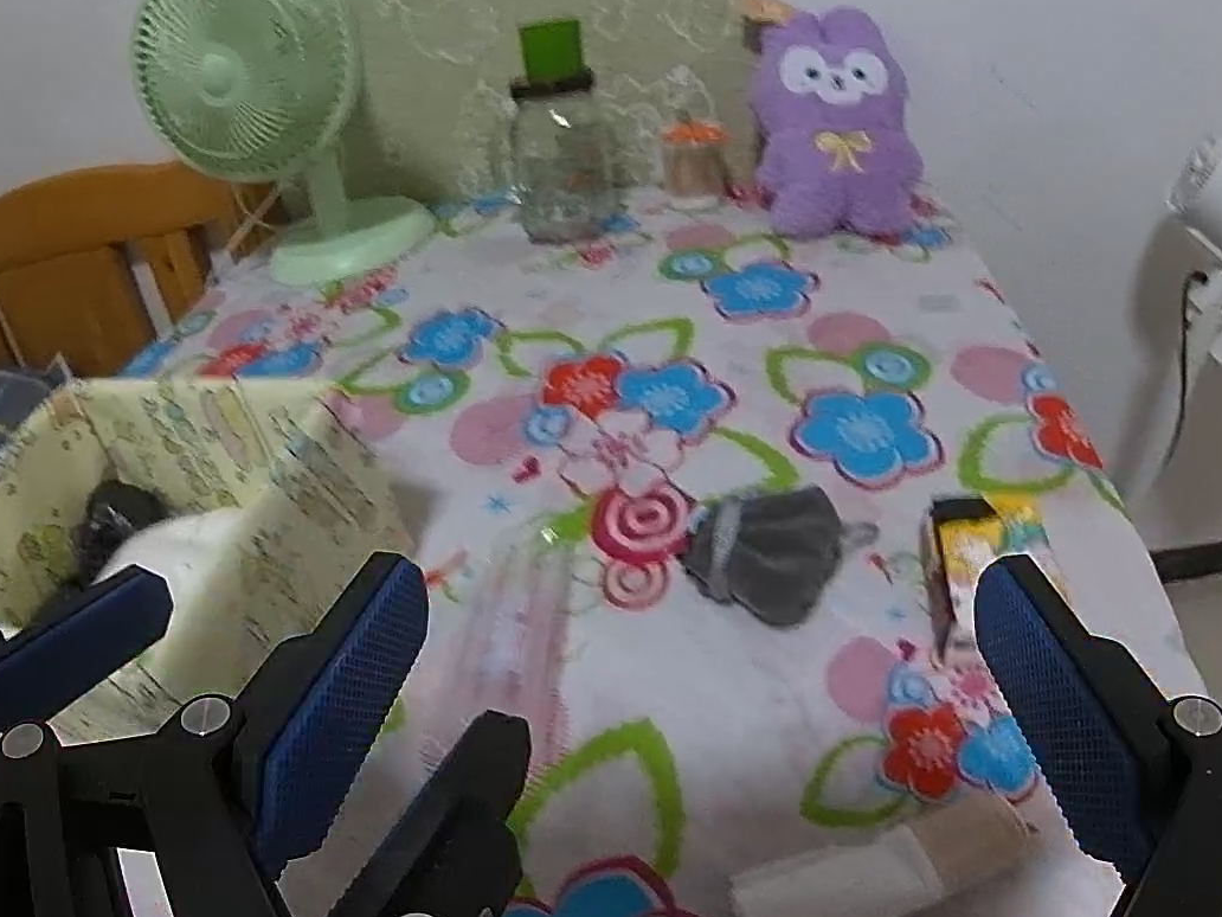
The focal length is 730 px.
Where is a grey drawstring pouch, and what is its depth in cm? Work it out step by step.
Location: (760, 552)
Edges: (727, 602), (816, 487)
Span in the image = √((816 − 727)² + (602 − 487)²) = 145 px
Real span ≈ 5.8 cm
Depth = focal length × real span / span in the image = 730 × 5.8 / 145 = 29.2 cm
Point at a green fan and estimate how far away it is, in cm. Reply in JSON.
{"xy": [246, 65], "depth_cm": 44.2}
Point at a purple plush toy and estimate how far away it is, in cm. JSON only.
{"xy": [825, 93], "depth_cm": 56.9}
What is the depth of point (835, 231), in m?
0.598
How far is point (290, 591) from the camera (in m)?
0.217
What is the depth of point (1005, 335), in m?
0.448
